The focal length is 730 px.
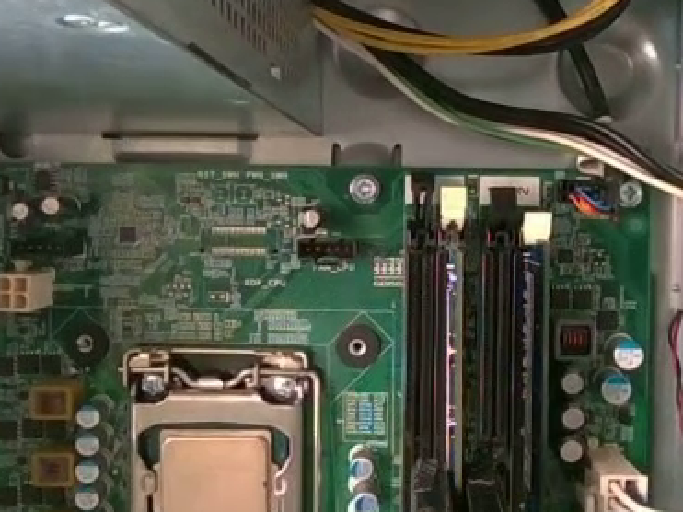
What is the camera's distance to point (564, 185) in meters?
0.19

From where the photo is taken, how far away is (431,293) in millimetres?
192

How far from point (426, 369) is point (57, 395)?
0.10 m

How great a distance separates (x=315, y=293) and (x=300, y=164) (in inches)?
1.40

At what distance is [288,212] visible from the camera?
20.2 cm

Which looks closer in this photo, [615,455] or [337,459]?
[615,455]

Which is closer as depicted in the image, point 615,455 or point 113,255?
point 615,455

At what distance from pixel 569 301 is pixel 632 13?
84 mm

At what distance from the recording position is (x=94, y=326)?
0.683ft

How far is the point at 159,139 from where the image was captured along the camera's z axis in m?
0.21

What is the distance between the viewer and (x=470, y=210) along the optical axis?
18.7 centimetres

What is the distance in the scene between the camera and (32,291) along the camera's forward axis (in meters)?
0.20

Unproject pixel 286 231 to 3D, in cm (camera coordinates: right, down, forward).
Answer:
(-1.5, -0.7, 20.3)

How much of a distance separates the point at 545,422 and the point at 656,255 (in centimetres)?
5.8

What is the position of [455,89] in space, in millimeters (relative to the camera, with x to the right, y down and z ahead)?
(32, -46, 198)

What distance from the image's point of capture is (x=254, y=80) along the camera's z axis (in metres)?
0.12

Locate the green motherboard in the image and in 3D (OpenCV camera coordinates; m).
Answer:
(196, 255), at (-0.039, 0.000, 0.205)

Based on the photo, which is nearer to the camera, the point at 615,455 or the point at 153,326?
the point at 615,455
